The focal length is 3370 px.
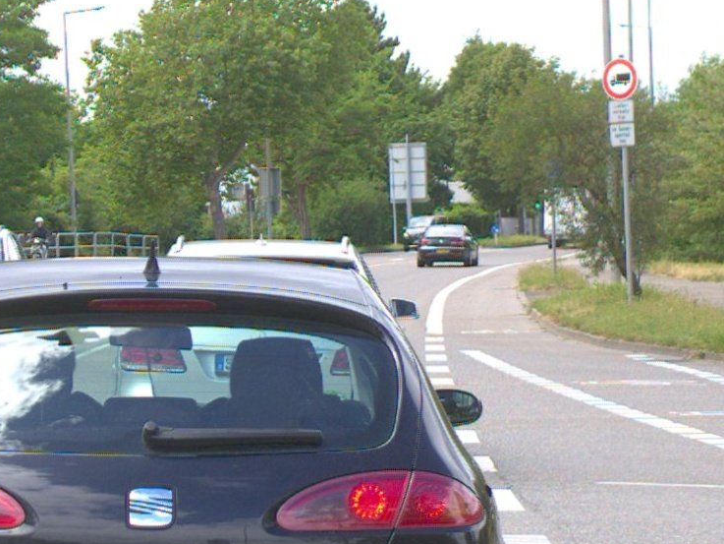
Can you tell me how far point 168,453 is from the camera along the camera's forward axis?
7.69m

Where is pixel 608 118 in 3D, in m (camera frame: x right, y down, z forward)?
(3.64, -2.24, 50.11)

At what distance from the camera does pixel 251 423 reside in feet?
28.9

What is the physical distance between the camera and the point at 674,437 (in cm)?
2572

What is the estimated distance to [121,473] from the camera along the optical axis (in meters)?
7.25

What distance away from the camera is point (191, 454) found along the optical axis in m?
7.83

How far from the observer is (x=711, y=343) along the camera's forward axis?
4073 cm

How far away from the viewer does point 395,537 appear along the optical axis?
739 centimetres

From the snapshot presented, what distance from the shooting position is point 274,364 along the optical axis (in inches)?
348

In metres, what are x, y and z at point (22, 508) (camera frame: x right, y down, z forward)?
(-0.73, 0.50, 7.21)

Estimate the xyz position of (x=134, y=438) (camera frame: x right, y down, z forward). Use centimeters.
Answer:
(-52, 37, 763)

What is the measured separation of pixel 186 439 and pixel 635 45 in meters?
50.6

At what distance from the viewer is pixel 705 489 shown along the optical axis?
2041cm
